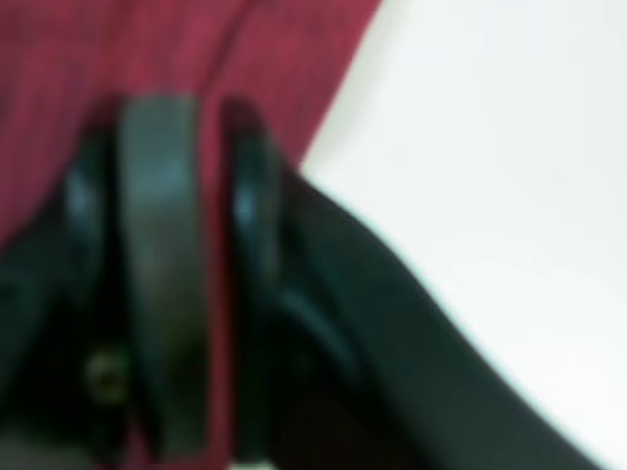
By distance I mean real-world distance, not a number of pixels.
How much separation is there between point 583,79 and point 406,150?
3.3 cm

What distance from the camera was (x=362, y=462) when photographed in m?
0.08

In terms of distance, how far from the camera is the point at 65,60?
118 mm

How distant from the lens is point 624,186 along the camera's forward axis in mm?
145

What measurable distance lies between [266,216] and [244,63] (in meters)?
0.04

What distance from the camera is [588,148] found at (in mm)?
144

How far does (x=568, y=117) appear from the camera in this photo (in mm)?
144

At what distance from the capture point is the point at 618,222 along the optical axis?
0.471 ft

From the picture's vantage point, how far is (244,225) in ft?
0.30

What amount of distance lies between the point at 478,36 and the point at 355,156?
0.03 metres

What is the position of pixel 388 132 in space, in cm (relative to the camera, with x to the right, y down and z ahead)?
(1.1, -1.6, 13.5)

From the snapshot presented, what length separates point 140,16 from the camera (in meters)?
0.12

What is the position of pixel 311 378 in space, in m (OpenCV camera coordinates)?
(-0.001, 0.014, 0.086)

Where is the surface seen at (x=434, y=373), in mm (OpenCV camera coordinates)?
(10, 11, 73)

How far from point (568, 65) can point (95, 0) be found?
0.08 metres

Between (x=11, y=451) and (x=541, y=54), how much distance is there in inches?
4.21

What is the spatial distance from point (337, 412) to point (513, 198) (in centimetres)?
6.9

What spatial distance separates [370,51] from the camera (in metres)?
0.14
